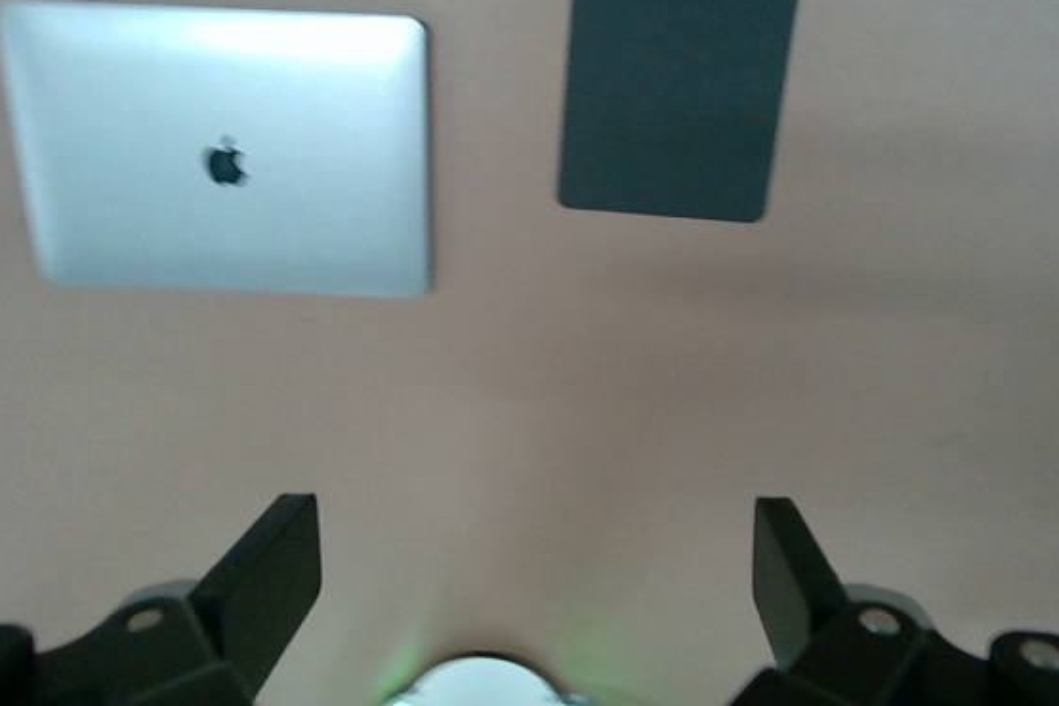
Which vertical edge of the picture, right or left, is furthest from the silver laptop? right
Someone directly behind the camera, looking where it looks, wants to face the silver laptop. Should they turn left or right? left
